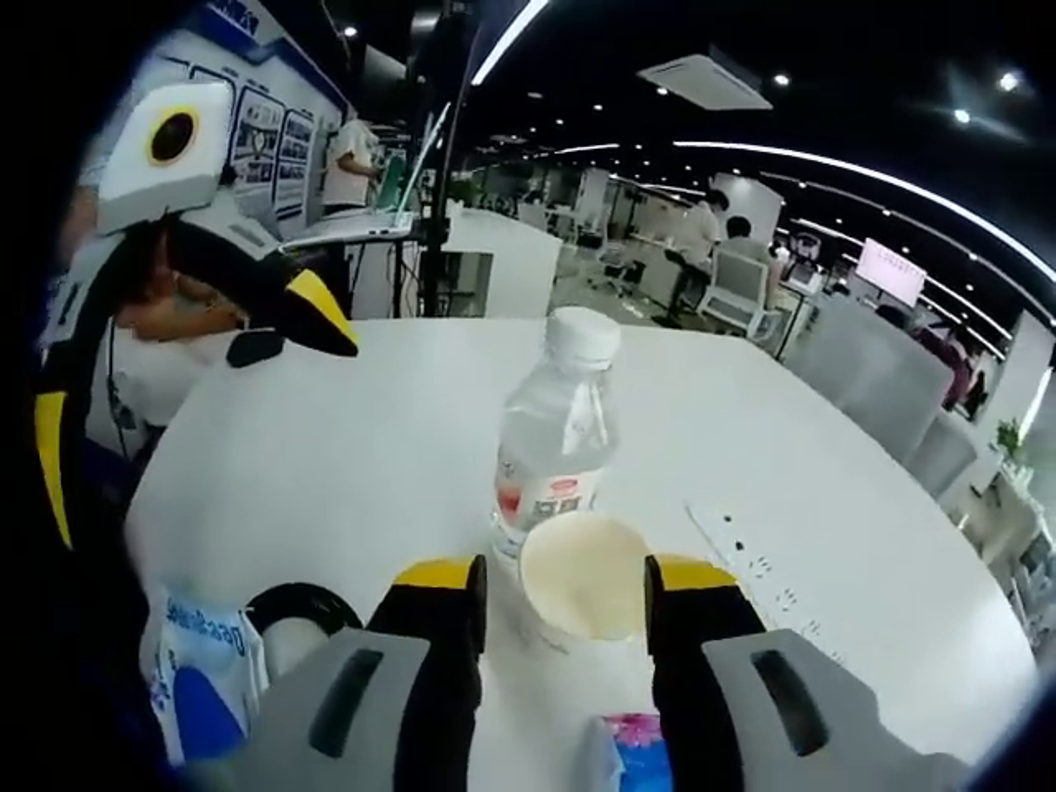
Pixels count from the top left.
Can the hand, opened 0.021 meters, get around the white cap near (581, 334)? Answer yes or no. No
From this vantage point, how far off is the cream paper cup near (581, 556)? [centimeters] About 16.4 centimeters
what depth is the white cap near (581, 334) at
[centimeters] About 14.9 centimeters
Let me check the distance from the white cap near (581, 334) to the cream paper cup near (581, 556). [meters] About 0.108 meters
